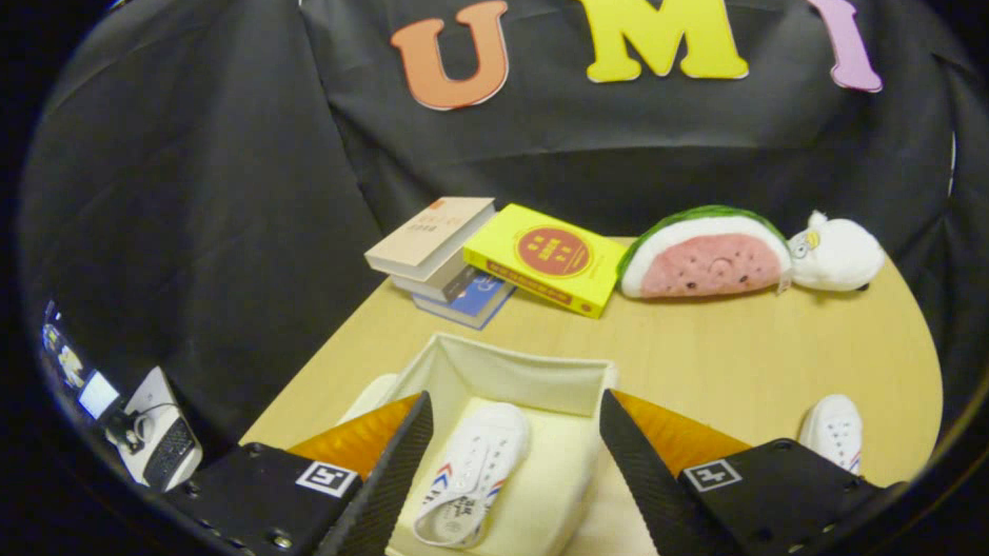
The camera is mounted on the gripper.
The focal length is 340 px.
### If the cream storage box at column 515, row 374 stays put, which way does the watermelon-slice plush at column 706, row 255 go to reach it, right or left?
Left.

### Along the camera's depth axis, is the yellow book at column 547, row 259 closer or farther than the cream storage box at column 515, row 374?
Farther.

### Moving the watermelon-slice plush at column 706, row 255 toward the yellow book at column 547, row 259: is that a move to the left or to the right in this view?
Left.

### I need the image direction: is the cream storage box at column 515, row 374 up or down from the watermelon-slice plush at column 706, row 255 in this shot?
Down.

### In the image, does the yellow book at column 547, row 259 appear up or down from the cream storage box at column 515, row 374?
Up.

